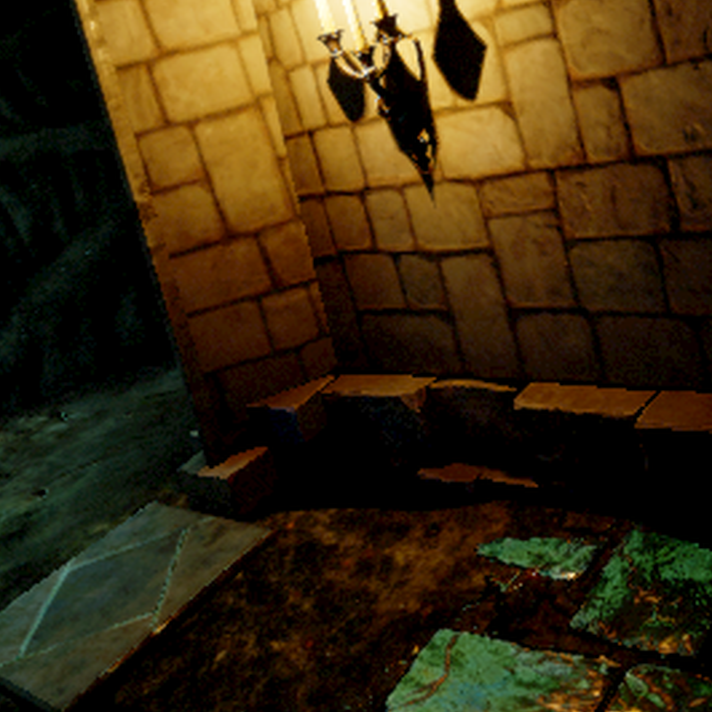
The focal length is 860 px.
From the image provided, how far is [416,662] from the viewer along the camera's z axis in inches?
141

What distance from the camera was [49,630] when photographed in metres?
4.65

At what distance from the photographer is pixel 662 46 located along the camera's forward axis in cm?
280

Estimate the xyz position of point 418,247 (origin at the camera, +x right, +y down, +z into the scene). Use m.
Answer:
(0.31, -0.52, 4.13)

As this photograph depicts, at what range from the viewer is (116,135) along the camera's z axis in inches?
174

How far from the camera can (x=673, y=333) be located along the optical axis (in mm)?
3319

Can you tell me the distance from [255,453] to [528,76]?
8.74 feet

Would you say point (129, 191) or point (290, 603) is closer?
point (290, 603)

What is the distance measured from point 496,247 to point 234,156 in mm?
1544

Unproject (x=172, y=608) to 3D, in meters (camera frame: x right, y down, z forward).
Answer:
(-0.75, 1.07, 4.40)

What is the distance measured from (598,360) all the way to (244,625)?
6.23 feet

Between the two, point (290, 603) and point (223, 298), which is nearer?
point (290, 603)

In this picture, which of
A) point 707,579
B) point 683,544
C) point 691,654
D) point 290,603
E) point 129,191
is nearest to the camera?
point 691,654

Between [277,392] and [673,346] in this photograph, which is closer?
[673,346]

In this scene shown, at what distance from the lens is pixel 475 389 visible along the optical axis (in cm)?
416

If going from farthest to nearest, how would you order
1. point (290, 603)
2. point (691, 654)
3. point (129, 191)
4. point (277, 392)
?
point (277, 392), point (129, 191), point (290, 603), point (691, 654)

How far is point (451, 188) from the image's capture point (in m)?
3.82

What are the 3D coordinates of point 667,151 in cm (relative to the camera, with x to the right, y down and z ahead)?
(116, -74, 298)

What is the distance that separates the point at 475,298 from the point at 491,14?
4.37 ft

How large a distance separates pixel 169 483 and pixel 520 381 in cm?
250

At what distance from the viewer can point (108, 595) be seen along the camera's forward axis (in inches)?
186

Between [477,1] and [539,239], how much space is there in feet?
3.42

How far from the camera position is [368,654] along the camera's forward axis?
3.75 m
